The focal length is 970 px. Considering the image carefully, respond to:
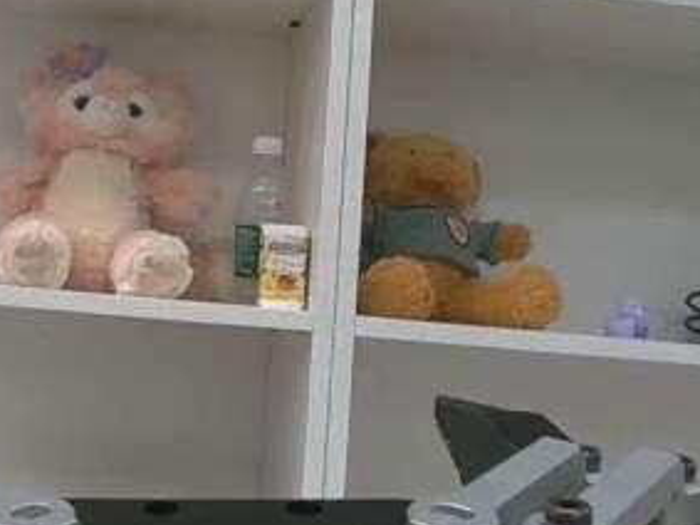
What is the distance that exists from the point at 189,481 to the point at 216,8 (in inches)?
20.69

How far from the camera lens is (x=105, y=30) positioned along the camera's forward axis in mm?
1085

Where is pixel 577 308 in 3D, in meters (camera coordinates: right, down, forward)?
(0.262, 0.051, 1.218)

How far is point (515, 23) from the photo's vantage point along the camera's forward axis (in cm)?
106.6

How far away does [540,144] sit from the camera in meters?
1.21

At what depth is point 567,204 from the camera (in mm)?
1218

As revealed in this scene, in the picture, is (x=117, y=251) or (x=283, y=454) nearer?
(x=117, y=251)

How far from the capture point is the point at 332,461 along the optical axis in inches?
34.81

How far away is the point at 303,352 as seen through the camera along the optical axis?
0.93 m

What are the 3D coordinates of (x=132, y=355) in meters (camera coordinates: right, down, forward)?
(-0.245, 0.105, 1.078)

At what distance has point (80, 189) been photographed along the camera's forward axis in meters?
0.94

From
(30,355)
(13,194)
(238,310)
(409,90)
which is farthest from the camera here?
(409,90)

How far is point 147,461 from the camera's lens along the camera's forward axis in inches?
42.34

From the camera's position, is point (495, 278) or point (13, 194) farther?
point (495, 278)

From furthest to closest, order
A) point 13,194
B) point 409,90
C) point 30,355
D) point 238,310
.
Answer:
point 409,90 > point 30,355 > point 13,194 > point 238,310

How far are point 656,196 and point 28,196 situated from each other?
751 millimetres

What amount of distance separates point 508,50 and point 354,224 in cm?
37.8

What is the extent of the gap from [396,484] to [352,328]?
1.044 ft

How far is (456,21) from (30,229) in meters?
0.51

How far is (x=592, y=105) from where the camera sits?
4.037 feet

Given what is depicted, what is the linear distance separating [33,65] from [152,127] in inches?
7.54

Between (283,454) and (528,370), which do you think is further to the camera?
(528,370)

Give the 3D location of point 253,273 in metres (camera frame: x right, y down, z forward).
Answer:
(-0.100, 0.011, 1.000)
